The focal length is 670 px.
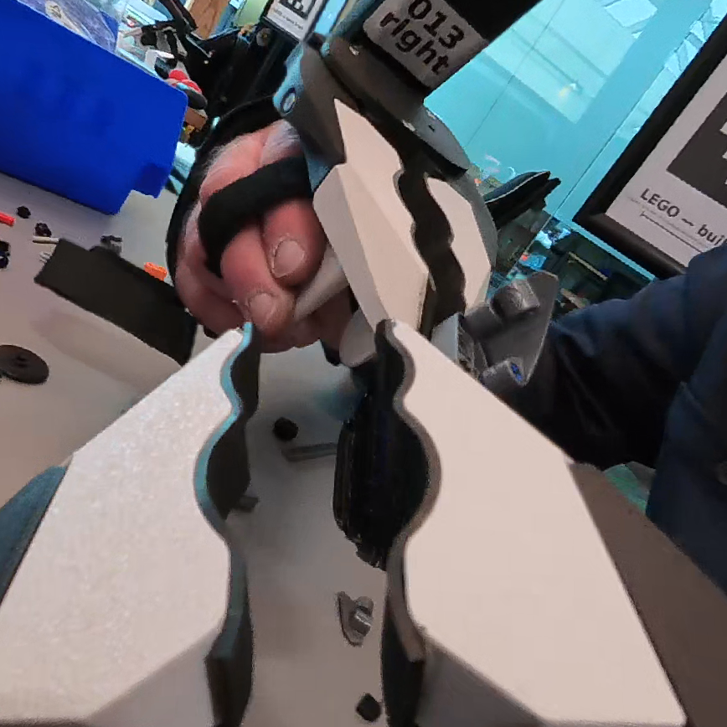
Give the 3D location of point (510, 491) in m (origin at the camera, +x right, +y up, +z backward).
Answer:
(0.019, -0.017, -0.090)

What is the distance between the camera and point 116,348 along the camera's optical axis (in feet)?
1.100

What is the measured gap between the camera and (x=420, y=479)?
9.8cm

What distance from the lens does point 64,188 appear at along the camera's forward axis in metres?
0.461

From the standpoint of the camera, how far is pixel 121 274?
31.1 cm

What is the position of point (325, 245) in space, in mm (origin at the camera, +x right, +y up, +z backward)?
(-13, 36, -213)

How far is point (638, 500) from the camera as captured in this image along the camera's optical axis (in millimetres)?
673

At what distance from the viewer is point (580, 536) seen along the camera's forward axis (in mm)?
83

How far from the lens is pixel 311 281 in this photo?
0.212 m

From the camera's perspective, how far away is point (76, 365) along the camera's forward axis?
301 millimetres

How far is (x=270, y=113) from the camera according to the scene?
0.269m

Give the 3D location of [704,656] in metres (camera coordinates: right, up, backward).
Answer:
(0.034, -0.030, -0.069)
